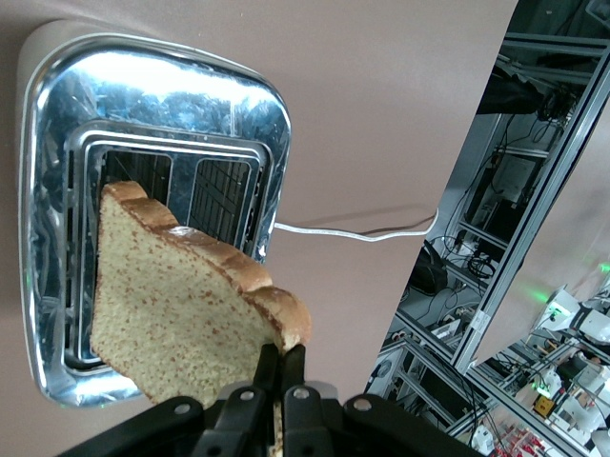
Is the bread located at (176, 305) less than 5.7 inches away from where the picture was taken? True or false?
false
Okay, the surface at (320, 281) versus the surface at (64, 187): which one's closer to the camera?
surface at (64, 187)
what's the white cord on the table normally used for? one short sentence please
it normally carries electricity to an appliance.
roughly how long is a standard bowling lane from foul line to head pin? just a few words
about 60 feet (18 m)
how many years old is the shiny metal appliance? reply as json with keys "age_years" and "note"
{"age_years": null, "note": "can't tell its age from the photo"}
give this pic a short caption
robot gripper holding bread over a toaster
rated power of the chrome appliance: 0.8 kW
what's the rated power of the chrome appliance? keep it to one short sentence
its rated power is 0.8 kW.
